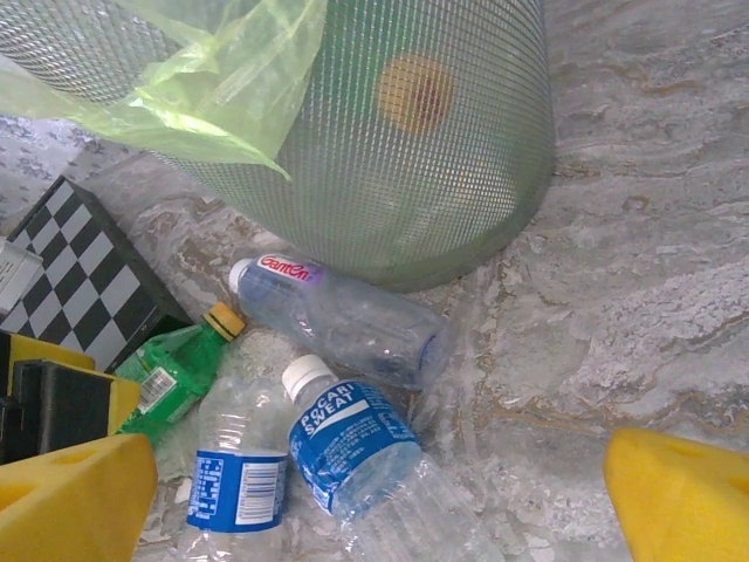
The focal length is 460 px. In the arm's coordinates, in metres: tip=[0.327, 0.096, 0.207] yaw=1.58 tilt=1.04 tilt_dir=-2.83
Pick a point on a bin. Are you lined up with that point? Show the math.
Bin: pixel (386, 153)
Where the gripper would land if it went straight down: (543, 506)
Offset right in the picture ≈ -0.016 m
Offset up in the picture ≈ 0.131 m
Picture right, in the arm's axes = (cos(yaw), sin(yaw)) = (cos(1.58), sin(1.58)) = (-0.009, 1.000)
Picture up, in the arm's axes = (-sin(yaw), cos(yaw)) = (-1.000, -0.009)
Move = offset right * picture right + offset up * picture up = -0.016 * (-0.009, 1.000) + 0.131 * (-1.000, -0.009) = (-0.131, -0.017) m
Target = tip + move = (0.327, 0.096) + (-0.131, -0.017) = (0.196, 0.079) m
Length of the move = sqrt((-0.131)^2 + (-0.017)^2) = 0.132 m
Lined up (within 0.02 m)? 0.132 >= 0.02, so no
